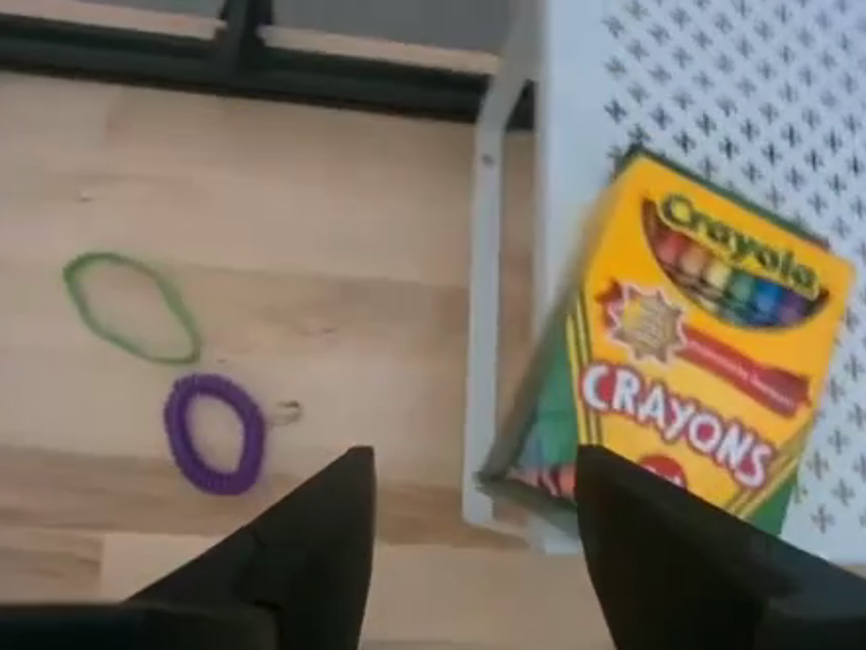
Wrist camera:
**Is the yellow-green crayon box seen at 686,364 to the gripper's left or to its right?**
The yellow-green crayon box seen at 686,364? right.

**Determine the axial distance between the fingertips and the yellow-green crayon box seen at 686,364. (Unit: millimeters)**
Roughly 57 millimeters.

